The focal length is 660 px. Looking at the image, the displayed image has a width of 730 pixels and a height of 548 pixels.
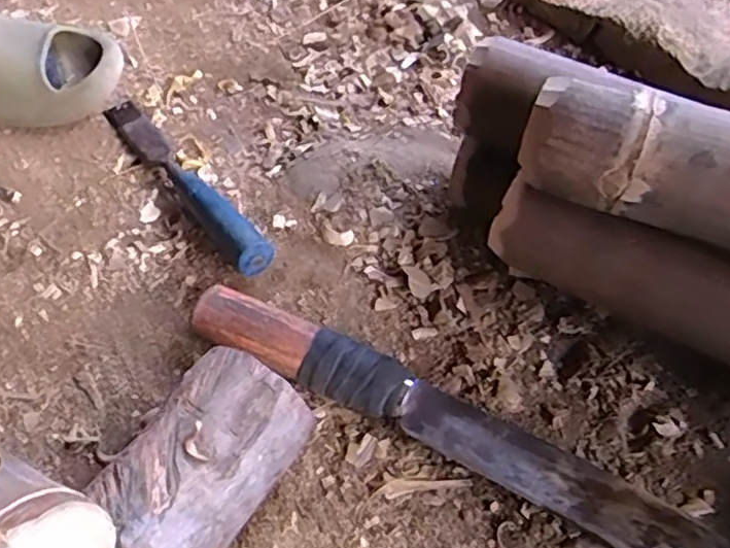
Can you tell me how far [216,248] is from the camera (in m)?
0.454

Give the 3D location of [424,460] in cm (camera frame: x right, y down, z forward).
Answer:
(3.4, 10.7, 37.5)

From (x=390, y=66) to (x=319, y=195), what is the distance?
183mm

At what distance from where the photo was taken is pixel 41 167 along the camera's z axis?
50.4cm

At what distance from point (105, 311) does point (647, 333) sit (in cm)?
34.6

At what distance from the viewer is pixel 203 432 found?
1.040 ft

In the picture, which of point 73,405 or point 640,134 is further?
point 73,405

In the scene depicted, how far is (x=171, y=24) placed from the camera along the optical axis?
630 mm

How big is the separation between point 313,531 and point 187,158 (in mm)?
302

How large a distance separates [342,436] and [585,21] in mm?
432

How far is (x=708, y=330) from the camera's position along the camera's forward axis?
343 millimetres

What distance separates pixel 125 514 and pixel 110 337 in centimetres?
15.3

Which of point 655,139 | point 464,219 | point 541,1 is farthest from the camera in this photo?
point 541,1

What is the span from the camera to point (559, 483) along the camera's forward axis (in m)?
0.352

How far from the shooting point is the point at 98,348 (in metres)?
0.410

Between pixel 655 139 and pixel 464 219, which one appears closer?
pixel 655 139

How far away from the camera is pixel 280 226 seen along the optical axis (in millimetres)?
460

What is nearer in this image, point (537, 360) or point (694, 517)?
point (694, 517)

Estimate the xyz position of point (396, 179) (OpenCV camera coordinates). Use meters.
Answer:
(0.023, -0.068, 0.485)

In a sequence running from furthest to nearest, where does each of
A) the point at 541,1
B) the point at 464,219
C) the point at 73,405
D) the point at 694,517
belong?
1. the point at 541,1
2. the point at 464,219
3. the point at 73,405
4. the point at 694,517

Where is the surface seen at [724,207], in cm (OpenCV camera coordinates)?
(16.1, -2.9, 30.0)

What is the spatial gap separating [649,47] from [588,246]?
0.969 feet

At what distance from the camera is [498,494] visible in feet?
1.196
